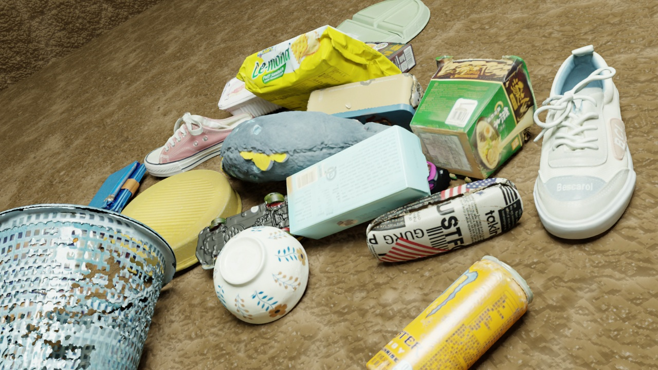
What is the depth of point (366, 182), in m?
0.519
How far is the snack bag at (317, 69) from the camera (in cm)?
74.1
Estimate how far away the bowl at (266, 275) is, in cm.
53.5
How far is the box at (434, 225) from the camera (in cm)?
48.9
